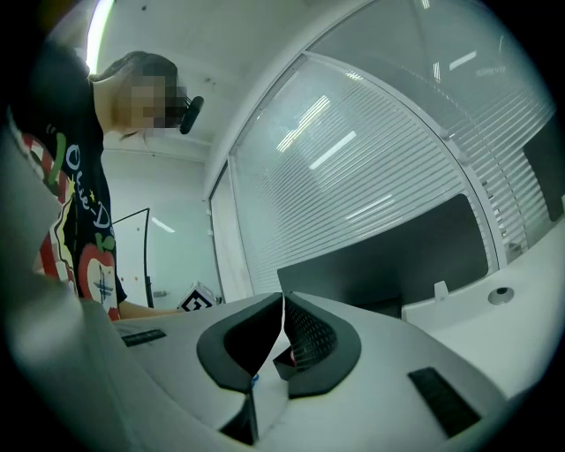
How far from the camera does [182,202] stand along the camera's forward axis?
168.5cm

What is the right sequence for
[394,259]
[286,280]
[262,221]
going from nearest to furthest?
[394,259]
[286,280]
[262,221]

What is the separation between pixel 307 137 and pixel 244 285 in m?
1.200

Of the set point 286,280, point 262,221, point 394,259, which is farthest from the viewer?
point 262,221

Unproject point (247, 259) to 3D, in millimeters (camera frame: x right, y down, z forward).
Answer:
(-263, 258, 958)

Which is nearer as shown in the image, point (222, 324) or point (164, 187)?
point (222, 324)

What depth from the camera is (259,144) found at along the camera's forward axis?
35.77 inches

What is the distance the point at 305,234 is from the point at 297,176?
11.42 inches

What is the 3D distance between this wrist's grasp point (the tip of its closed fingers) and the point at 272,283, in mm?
709

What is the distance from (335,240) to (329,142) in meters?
0.417

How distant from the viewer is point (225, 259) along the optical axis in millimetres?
1443

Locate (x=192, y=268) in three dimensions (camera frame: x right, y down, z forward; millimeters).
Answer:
(-1110, 547, 1417)

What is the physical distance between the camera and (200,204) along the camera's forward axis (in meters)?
1.821

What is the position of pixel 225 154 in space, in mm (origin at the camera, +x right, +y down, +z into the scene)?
(-658, -801, 1359)

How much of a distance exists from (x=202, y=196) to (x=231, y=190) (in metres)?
1.093

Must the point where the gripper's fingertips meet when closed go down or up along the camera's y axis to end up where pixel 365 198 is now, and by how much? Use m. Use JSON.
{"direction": "up", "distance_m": 0.144}

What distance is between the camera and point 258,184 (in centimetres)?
88.9

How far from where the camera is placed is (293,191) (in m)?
0.654

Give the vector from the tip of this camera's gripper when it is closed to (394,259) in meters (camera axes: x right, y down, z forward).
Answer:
(0.324, 0.046, 0.202)

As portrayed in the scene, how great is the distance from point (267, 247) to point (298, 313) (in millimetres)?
726

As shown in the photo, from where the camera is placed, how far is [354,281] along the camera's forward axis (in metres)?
0.390

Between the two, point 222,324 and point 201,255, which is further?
point 201,255

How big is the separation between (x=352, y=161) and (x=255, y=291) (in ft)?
3.116

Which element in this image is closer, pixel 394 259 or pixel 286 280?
pixel 394 259

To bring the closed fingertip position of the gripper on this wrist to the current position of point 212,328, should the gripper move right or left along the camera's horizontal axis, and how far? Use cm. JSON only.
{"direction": "left", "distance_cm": 2.7}

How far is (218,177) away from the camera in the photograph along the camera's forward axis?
156.8 cm

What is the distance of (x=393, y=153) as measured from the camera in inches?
13.02
